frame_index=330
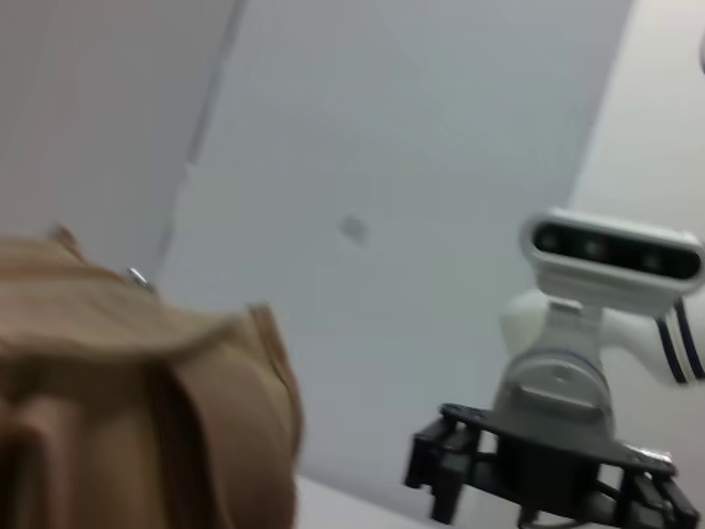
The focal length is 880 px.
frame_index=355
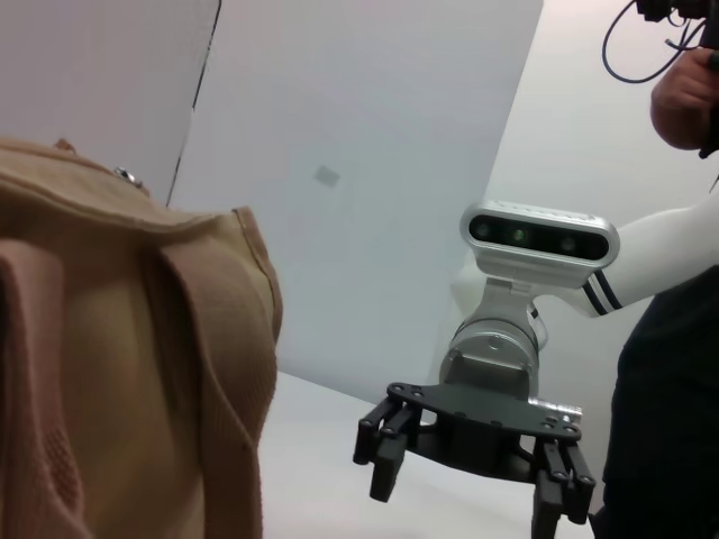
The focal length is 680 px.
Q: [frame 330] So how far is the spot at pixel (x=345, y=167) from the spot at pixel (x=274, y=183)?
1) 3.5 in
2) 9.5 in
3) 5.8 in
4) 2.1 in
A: 1
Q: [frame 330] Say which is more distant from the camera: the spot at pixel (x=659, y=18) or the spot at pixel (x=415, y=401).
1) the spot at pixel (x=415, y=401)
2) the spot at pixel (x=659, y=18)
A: 2
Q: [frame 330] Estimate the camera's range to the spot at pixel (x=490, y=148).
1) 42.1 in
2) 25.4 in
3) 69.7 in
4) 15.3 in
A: 1
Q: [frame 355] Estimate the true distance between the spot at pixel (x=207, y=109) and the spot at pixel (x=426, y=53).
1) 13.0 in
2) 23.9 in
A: 1
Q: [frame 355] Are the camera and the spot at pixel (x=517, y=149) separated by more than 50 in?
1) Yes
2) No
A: 1
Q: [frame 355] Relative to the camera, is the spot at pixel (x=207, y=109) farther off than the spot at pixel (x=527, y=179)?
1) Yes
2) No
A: 2
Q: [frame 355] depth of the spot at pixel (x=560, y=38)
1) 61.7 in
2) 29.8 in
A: 1
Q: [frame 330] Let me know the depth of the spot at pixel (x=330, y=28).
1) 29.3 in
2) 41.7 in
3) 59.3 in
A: 2
